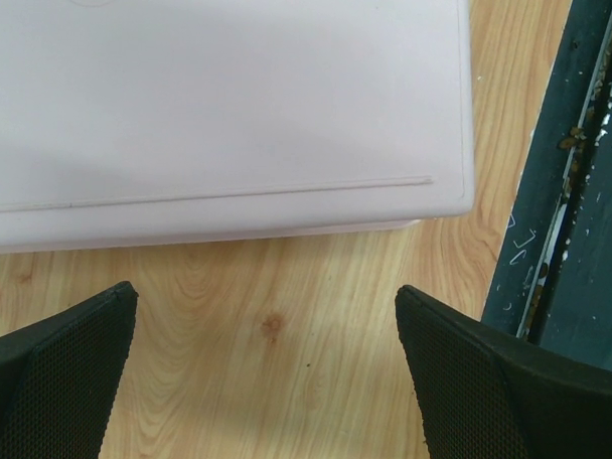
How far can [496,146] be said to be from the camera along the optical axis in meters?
0.25

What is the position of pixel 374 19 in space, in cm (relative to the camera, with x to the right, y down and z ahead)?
(2.4, -7.4, 15.8)

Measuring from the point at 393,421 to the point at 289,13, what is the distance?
22.0 centimetres

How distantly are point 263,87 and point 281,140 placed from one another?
0.02 m

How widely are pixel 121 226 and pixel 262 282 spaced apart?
0.342 ft

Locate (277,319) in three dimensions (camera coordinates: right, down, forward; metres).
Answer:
(-0.017, 0.051, 0.244)

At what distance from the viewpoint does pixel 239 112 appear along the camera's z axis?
0.505ft

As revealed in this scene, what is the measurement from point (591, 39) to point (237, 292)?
0.25m

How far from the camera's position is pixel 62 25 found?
145mm

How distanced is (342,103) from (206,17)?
0.185ft

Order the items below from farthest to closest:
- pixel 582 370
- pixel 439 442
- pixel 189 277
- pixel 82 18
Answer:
1. pixel 189 277
2. pixel 82 18
3. pixel 439 442
4. pixel 582 370

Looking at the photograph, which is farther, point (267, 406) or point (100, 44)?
point (267, 406)

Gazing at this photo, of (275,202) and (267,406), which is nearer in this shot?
(275,202)

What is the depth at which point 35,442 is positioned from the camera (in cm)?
8.1

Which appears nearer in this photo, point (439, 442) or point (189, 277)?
point (439, 442)

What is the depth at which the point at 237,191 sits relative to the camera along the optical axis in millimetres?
155

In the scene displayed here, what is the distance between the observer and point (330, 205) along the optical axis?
159 mm

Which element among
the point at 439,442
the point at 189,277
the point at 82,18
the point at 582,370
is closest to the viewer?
the point at 582,370

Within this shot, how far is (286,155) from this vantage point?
15.7 centimetres

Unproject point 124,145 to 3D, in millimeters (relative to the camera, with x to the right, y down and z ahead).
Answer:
(-65, -30, 150)

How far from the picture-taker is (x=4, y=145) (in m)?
0.15

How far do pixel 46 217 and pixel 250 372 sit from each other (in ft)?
0.47

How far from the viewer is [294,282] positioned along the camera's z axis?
0.800 feet
